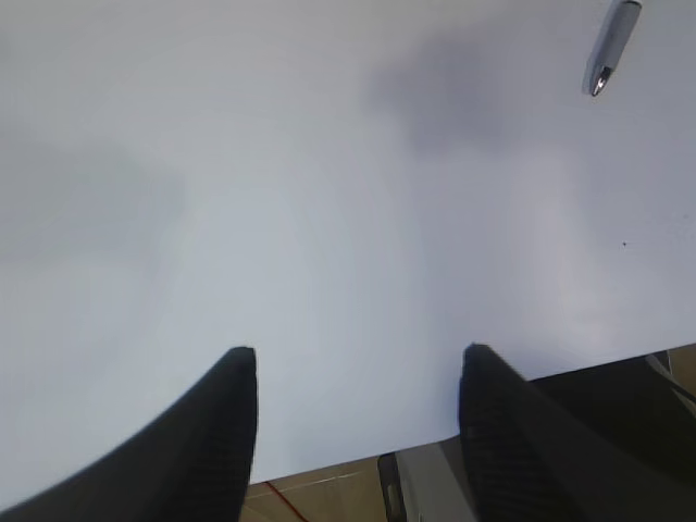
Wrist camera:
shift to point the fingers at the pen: Right 0.16 metres, then up 0.08 metres.
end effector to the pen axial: 0.24 metres.
